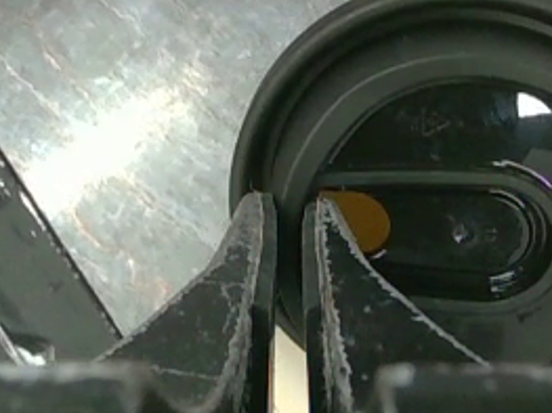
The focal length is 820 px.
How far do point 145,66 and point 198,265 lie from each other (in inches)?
5.76

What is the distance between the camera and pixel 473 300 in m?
0.16

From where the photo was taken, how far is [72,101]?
1.922 ft

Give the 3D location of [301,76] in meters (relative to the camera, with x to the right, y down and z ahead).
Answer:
(0.005, -0.024, 0.150)

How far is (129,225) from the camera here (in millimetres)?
579

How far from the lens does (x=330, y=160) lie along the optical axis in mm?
145

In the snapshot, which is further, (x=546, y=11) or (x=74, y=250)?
(x=74, y=250)

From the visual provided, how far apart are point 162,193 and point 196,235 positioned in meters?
0.04

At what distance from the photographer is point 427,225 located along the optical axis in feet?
0.51

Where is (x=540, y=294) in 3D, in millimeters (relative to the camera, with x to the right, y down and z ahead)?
(49, 16, 154)

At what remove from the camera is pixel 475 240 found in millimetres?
156

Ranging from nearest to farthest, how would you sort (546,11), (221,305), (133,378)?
(133,378) < (221,305) < (546,11)

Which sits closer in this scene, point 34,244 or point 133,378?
point 133,378

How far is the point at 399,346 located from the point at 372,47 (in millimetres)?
76

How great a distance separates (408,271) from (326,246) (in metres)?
0.05

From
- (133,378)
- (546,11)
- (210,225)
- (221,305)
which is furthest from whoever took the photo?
(210,225)

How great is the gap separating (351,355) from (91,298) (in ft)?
1.69

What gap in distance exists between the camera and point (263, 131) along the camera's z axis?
0.15 m

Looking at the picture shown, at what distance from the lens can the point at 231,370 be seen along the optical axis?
0.246ft

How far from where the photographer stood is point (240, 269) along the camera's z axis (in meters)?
0.11

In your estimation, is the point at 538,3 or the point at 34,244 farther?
the point at 34,244

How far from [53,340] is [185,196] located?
130mm

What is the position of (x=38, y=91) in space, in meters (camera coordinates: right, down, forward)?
(-0.170, -0.083, 0.588)
